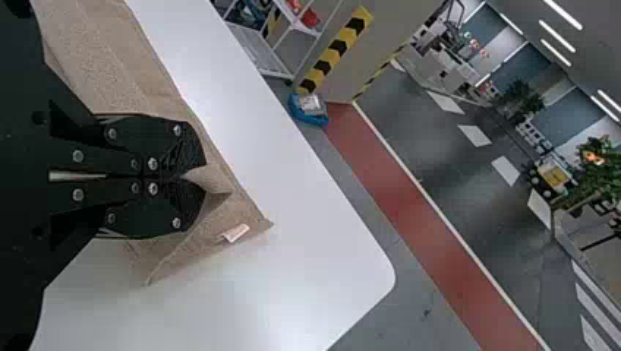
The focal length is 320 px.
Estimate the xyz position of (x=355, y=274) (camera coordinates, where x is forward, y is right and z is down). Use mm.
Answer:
(407, 51, 128)

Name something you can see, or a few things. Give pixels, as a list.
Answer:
- towel (109,66)

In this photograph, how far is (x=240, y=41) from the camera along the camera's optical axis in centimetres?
233.3

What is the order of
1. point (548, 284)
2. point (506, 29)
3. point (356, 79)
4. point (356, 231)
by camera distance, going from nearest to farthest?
point (356, 231) < point (356, 79) < point (548, 284) < point (506, 29)

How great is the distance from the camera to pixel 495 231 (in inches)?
139.10

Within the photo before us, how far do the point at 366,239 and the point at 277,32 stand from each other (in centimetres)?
249.1

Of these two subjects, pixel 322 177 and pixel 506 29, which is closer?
pixel 322 177

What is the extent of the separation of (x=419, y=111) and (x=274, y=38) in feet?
9.78

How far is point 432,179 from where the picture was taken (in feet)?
10.91

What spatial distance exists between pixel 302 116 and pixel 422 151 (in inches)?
76.68

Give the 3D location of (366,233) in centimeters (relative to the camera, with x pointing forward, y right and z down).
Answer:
(47.7, 7.7, 8.9)

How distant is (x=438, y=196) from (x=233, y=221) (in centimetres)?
305.4

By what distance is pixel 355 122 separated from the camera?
297.2 centimetres

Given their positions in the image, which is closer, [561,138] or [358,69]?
[358,69]

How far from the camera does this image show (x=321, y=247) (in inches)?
15.75

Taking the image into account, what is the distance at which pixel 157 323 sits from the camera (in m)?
0.24

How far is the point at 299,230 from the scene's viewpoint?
0.40 metres

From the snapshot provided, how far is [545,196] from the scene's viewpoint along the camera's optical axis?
7.35 metres
